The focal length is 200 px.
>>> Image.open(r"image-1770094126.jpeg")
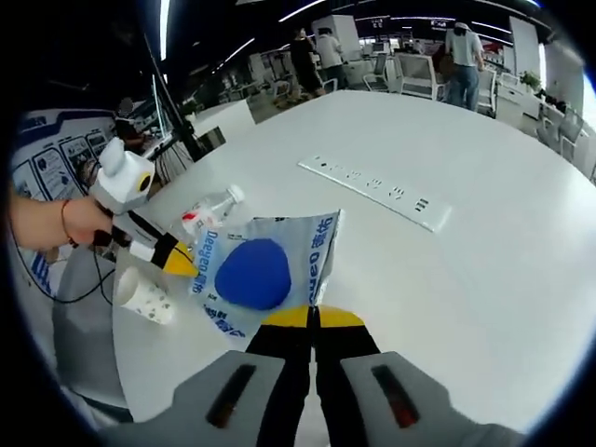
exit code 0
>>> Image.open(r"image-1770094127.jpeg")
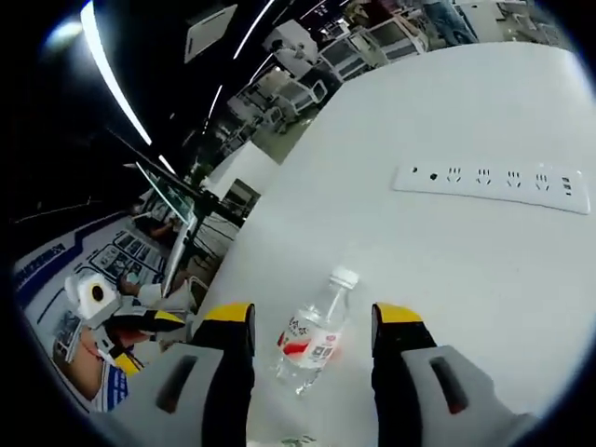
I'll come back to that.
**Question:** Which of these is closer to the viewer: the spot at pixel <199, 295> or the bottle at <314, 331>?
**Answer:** the bottle at <314, 331>

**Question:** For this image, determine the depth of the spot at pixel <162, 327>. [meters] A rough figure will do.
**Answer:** 0.18 metres

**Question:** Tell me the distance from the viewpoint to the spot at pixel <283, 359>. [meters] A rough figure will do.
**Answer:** 0.17 metres

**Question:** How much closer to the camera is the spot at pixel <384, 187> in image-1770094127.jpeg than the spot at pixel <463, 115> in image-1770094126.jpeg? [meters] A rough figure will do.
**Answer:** 0.15 metres

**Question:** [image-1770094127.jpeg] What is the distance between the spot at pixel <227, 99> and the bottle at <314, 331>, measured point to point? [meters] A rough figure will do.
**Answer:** 5.61 metres

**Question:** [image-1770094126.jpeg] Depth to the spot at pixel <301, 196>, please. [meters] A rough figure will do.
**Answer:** 0.32 metres

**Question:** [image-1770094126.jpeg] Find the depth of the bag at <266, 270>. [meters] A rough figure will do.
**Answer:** 0.16 metres

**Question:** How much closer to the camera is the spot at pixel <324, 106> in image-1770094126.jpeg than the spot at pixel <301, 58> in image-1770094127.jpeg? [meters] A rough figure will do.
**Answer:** 1.67 metres

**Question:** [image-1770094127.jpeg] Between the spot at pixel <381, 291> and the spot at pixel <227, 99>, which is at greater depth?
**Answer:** the spot at pixel <227, 99>

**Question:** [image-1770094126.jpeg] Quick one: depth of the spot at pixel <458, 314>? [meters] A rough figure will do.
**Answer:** 0.13 metres

